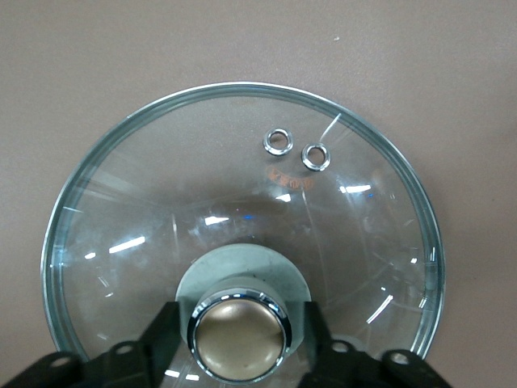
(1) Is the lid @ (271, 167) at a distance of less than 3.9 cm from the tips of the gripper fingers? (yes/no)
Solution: No.
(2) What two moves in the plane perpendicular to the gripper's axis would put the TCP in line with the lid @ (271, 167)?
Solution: Right: 1.7 cm, up: 7.8 cm.
